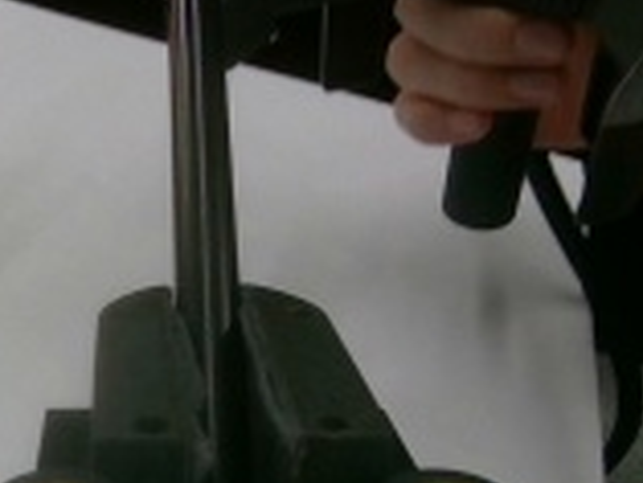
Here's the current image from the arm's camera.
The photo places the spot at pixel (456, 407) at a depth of 32.6 centimeters.
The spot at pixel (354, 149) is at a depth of 51.1 centimeters.
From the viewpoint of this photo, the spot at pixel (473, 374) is 34.7 centimeters away.
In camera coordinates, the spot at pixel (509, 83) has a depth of 26.4 centimeters.
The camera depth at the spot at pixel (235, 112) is 51.3 centimeters.
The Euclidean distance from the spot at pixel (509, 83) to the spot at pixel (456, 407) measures 11.8 centimeters.
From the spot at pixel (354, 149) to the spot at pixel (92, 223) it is 19.0 centimeters.
